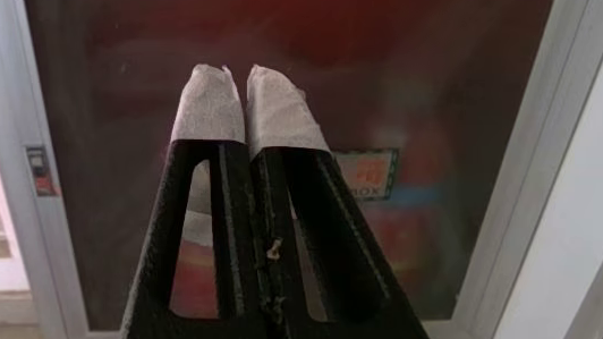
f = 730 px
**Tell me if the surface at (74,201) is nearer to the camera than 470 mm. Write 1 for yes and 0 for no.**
0

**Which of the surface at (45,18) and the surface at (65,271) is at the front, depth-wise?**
the surface at (45,18)

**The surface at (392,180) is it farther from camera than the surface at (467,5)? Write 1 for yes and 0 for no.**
1

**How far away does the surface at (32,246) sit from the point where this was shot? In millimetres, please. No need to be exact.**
roughly 978 mm

